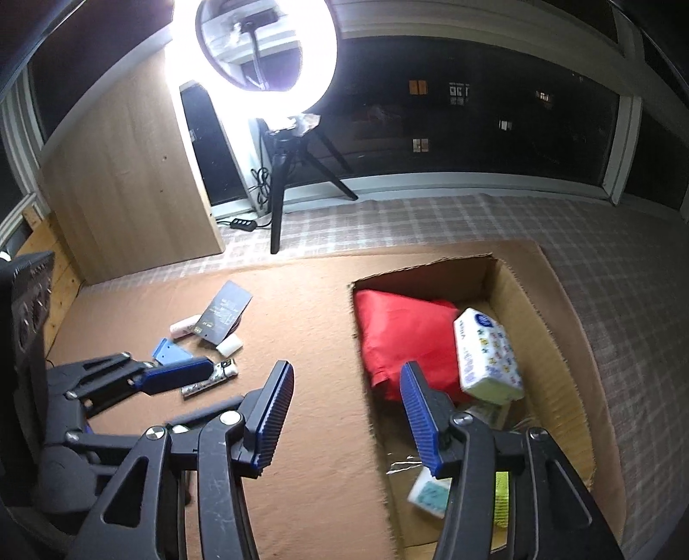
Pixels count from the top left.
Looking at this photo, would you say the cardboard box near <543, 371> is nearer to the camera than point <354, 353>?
yes
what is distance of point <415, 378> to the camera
Around 10.2 centimetres.
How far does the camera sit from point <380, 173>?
Point <380, 173> sits about 49.5 centimetres away.
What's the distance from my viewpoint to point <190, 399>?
About 27.1 centimetres.
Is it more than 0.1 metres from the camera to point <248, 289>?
yes
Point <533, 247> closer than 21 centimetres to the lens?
no
